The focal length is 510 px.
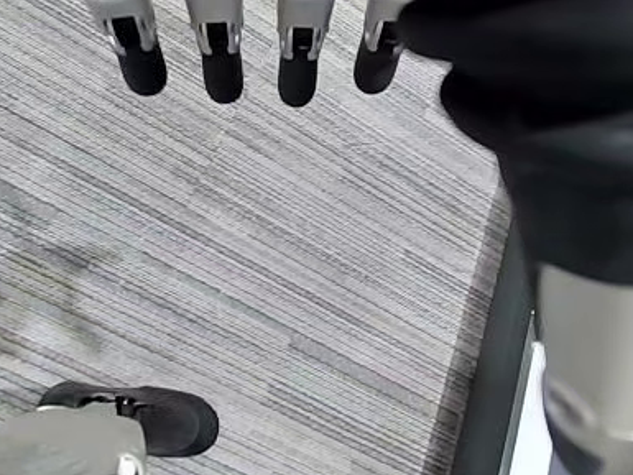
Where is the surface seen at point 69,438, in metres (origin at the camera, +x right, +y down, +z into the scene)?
(-0.135, 0.109, 0.281)

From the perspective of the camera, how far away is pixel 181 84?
65.4 centimetres

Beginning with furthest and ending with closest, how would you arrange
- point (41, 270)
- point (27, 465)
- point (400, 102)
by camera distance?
point (400, 102)
point (41, 270)
point (27, 465)

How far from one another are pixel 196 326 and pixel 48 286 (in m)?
0.169

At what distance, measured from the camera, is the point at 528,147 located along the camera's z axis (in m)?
0.061

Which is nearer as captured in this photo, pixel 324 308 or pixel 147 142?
pixel 147 142

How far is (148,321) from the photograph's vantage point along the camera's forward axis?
0.592 meters

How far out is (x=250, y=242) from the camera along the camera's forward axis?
0.656m

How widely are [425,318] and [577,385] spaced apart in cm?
67.1

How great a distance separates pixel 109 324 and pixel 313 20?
0.516 metres

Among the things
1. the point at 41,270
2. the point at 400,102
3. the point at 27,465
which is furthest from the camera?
the point at 400,102

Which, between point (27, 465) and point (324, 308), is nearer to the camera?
point (27, 465)

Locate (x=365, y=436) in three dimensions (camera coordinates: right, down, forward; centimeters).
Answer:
(6.2, 25.4, 67.6)

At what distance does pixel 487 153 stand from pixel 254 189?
0.411 m

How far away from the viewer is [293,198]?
27.24 inches

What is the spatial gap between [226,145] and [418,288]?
1.113 ft

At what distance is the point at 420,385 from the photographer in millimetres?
722

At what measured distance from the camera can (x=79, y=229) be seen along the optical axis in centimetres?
57.7

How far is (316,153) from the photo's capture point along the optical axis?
718 mm

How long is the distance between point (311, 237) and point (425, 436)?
307 millimetres

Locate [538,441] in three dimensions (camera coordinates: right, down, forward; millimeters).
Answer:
(244, 225, 595)

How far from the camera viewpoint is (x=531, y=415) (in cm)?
59.9
